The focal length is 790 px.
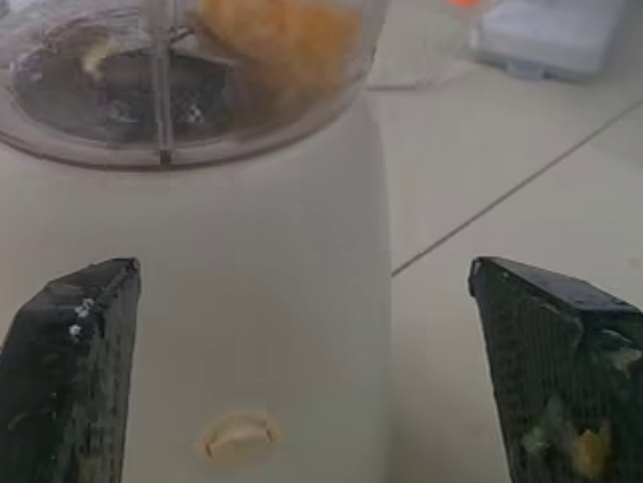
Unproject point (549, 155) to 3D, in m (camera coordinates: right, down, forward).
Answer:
(0.127, -0.048, 0.459)

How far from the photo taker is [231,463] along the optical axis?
0.19 metres

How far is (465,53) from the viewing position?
1.831ft

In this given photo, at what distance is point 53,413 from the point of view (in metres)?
0.06

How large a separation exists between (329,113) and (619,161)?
1.093 ft

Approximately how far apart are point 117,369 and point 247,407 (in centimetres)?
10.1

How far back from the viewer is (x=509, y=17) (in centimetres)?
55.5

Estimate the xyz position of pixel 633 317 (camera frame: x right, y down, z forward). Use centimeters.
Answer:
(3.0, 0.7, 8.0)

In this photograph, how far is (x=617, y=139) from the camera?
1.569 ft

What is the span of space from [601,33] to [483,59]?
78 millimetres

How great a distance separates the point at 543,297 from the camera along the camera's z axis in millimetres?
86

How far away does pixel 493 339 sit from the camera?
0.322ft

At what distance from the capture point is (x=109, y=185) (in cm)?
15.4

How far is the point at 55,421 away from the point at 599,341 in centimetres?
4.9

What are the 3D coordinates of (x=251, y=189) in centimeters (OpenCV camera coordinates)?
(-1.4, -1.0, 15.9)

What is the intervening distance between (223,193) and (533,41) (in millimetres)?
425

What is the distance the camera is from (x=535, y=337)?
0.09 meters
